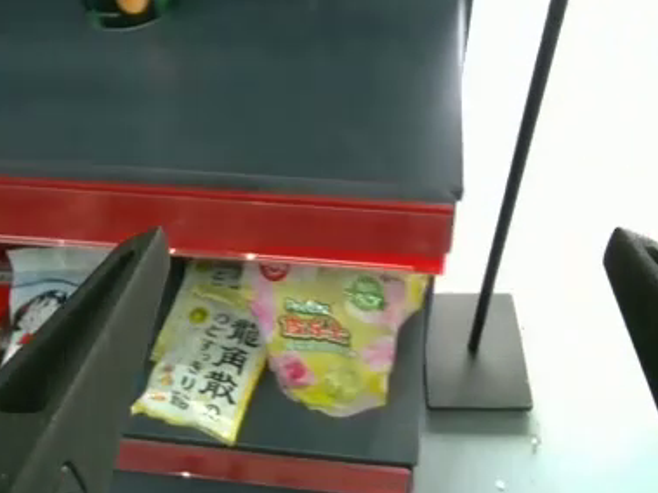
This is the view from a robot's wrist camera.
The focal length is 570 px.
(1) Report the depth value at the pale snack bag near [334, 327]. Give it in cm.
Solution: Somewhere near 58.0 cm.
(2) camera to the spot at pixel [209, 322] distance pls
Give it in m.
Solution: 0.728 m, roughly.
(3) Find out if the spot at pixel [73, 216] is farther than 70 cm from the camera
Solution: nope
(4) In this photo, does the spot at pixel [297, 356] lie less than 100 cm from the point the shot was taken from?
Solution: yep
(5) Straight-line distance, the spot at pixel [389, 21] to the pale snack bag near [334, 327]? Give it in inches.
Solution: I'd say 11.5 in.
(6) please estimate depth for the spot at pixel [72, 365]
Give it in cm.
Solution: Estimated at 8.9 cm.
